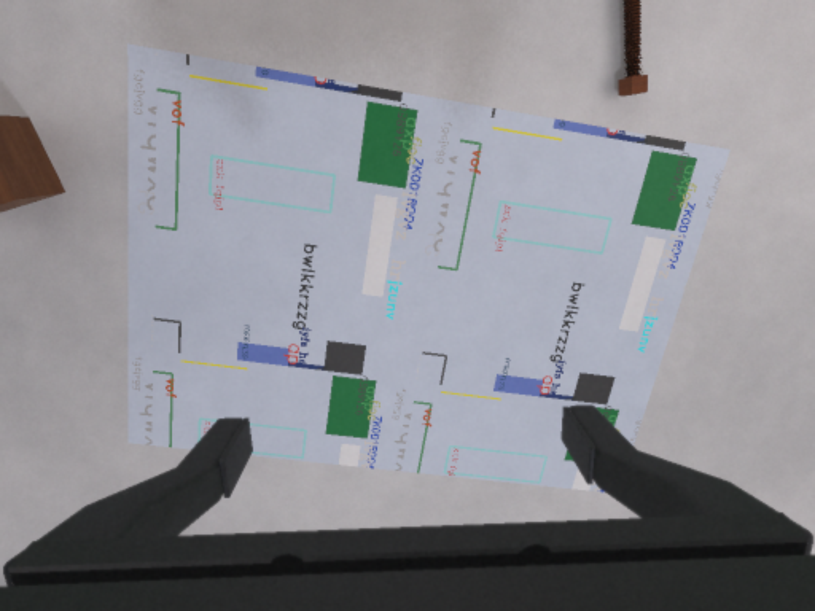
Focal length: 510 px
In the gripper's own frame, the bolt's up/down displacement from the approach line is 11.1 cm up.
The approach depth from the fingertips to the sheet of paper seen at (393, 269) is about 15.5 cm.
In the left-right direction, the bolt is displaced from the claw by 10.7 cm right.
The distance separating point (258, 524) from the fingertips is 23.6 cm.
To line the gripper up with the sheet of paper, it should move 0.4 cm left and 0.7 cm up.
